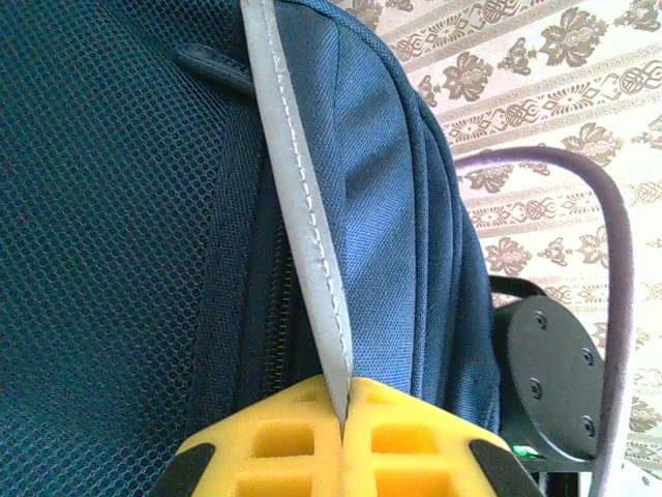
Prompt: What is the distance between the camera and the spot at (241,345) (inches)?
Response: 3.7

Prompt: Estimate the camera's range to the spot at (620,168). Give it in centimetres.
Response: 52.1

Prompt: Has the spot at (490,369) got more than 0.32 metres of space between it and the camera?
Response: No.

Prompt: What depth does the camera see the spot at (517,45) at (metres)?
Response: 0.533

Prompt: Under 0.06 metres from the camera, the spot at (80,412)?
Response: No.

